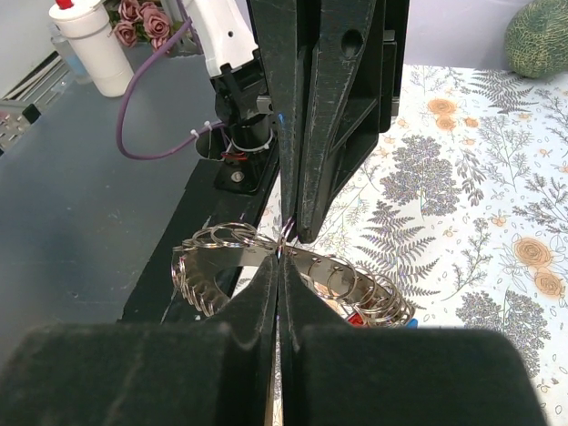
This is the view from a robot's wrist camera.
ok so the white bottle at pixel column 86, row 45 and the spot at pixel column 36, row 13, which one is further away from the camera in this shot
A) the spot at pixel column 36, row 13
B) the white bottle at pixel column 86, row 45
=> A) the spot at pixel column 36, row 13
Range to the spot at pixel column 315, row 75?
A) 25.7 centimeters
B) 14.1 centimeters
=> B) 14.1 centimeters
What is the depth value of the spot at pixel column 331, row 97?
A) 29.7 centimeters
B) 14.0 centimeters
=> B) 14.0 centimeters
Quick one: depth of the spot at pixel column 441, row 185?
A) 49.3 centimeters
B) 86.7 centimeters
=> A) 49.3 centimeters
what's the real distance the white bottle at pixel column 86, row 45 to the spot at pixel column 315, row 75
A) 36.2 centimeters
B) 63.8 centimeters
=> B) 63.8 centimeters
